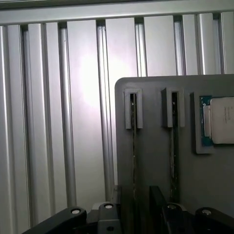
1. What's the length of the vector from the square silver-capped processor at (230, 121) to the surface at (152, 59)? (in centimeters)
That's roughly 9 centimeters.
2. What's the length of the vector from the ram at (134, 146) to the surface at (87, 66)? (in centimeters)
That's roughly 9 centimeters.
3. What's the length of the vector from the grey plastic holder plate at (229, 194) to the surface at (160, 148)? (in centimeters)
That's roughly 8 centimeters.
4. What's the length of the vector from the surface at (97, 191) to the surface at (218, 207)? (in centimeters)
That's roughly 12 centimeters.
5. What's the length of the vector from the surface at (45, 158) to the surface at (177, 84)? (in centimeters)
That's roughly 15 centimeters.
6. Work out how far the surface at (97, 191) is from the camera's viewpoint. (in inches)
It's roughly 8 inches from the lens.
